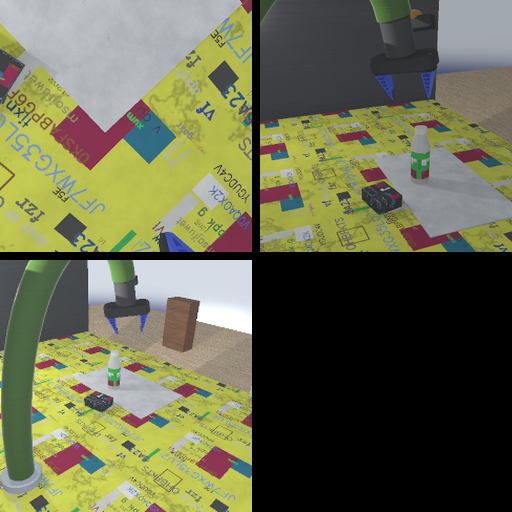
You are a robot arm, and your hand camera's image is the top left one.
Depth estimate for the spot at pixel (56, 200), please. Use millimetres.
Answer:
406 mm, roughly.
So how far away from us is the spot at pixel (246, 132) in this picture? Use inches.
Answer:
I'd estimate 17.5 in.
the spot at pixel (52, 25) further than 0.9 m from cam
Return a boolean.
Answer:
false
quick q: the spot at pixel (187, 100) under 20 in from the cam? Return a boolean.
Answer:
true
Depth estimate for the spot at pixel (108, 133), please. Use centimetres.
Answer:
40.4 cm or so.
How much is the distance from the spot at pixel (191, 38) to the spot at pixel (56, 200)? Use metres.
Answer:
I get 0.262 m.
